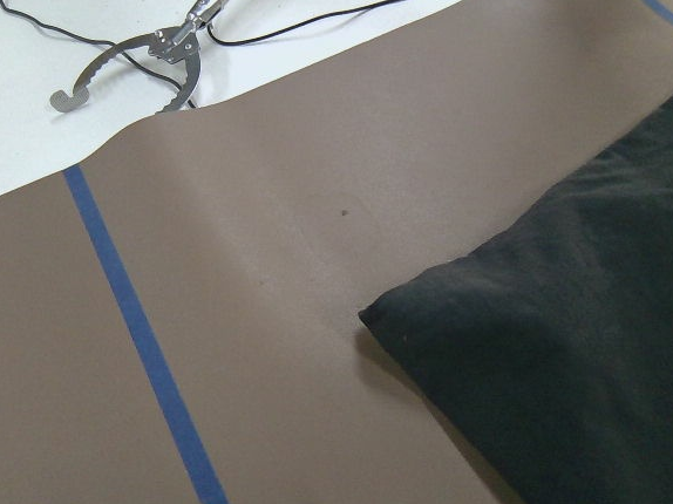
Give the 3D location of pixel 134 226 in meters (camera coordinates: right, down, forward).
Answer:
(-0.111, -0.014, 0.299)

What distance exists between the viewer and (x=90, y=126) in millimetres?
491

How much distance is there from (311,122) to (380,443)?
0.196 metres

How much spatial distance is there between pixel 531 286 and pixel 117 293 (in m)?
0.206

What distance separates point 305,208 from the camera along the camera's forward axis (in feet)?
0.991

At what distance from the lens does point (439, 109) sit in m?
0.339

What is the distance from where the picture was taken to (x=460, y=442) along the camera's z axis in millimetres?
232

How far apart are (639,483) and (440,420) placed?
0.081 metres

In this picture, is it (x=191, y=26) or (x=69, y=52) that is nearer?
(x=191, y=26)

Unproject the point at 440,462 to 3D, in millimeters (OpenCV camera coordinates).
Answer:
(43, 88, 228)

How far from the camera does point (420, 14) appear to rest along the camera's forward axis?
566mm

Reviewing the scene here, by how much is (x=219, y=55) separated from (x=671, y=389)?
0.471m

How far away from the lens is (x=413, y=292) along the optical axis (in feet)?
0.872

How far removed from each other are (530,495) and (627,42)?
302 mm

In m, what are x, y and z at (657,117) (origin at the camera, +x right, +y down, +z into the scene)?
(0.192, -0.080, 0.327)

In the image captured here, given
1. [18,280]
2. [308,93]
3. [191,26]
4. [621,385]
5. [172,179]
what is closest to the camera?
[621,385]

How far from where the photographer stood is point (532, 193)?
0.992 feet

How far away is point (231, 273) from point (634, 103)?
0.865 feet

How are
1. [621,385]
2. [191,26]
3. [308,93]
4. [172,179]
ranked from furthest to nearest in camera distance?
[191,26]
[308,93]
[172,179]
[621,385]

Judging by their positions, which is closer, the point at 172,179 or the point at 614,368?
the point at 614,368

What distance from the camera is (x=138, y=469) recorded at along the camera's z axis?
0.230 m

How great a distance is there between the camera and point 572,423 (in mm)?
230

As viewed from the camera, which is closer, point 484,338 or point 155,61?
point 484,338
